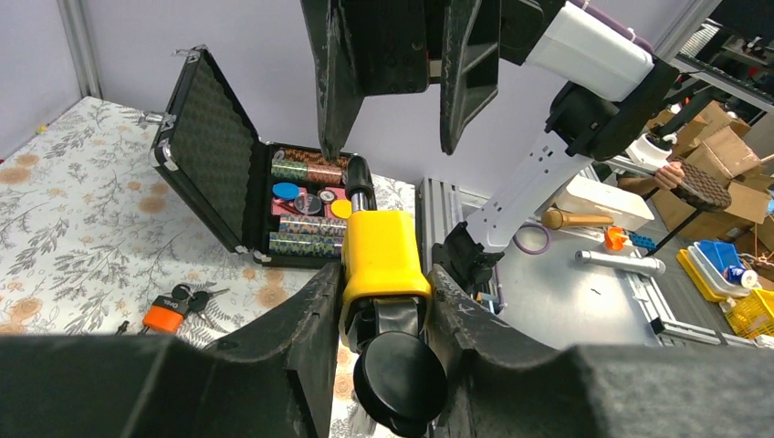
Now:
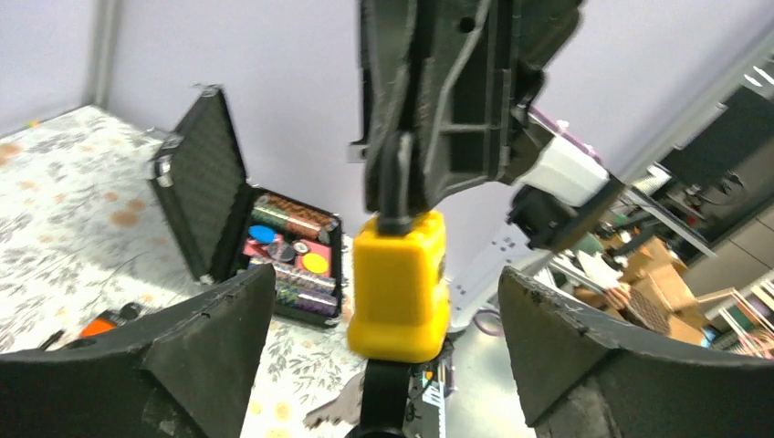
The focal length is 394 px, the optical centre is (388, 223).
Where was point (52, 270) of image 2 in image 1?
[102, 268]
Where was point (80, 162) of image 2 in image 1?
[96, 157]
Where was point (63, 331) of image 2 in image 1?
[128, 321]
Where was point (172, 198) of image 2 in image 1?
[185, 179]
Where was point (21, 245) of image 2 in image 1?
[68, 249]
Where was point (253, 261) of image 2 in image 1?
[283, 220]
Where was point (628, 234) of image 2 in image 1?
[677, 106]
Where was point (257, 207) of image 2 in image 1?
[275, 164]
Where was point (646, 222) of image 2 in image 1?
[697, 88]
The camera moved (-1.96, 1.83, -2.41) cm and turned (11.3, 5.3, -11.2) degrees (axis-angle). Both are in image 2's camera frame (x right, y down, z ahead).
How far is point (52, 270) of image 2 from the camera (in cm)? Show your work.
Match in image 1: (102, 268)
Lens distortion: small
With the camera's turn undone = (102, 268) rotated by (-11.3, -5.3, 11.2) degrees = (20, 288)
Disparity in x = 20 - 52 = -32 px
Pixels from centre = 20 - 388 = -368 px
Depth = (focal length × move right - pixels from centre × move ahead) / disparity = (394 × (-1.96) - (-368) × (-2.41)) / (-32) = (-772.24 - 886.88) / (-32) = -1659.12 / (-32) = 51.8 cm
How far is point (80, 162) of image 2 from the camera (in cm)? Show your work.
Match in image 1: (96, 157)
Lens distortion: small
With the camera's turn undone = (96, 157) rotated by (-11.3, -5.3, 11.2) degrees = (57, 171)
Disparity in x = 57 - 80 = -23 px
Pixels from centre = 57 - 388 = -331 px
Depth = (focal length × move right - pixels from centre × move ahead) / disparity = (394 × (-1.96) - (-331) × (-2.41)) / (-23) = (-772.24 - 797.71) / (-23) = -1569.95 / (-23) = 68.3 cm
